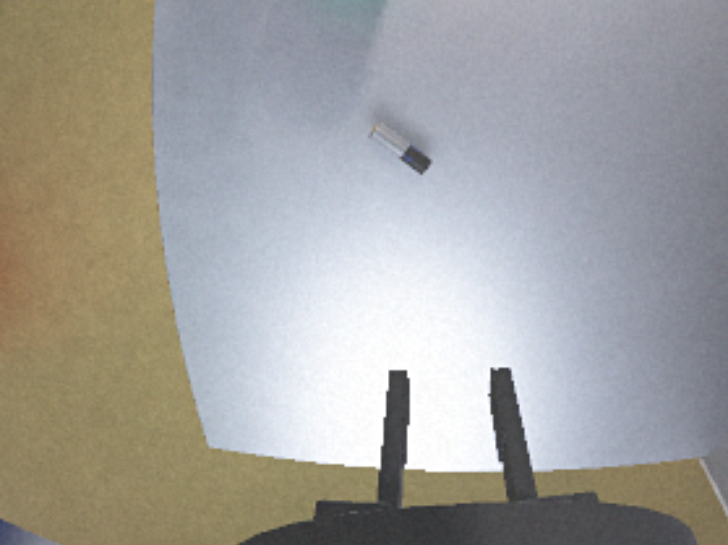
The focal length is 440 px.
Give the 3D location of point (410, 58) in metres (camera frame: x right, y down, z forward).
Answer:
(0.030, -0.156, 0.296)

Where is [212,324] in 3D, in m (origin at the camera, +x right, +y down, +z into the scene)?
(-0.156, 0.052, 0.436)

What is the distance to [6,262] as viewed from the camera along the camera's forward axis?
5.051 feet

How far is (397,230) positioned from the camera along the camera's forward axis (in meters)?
0.370

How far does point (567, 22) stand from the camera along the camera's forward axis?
0.268m

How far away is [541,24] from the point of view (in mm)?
272

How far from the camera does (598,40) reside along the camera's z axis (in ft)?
0.890

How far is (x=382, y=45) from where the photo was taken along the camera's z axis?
293 millimetres

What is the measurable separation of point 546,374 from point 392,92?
335 millimetres

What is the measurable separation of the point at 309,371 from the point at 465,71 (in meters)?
0.329

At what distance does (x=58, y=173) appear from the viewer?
1.324 meters

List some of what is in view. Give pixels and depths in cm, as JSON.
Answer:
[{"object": "battery", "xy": [400, 147], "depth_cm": 31.8}]

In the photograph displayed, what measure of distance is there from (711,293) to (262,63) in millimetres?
498

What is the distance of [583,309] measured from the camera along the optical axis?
0.400 metres
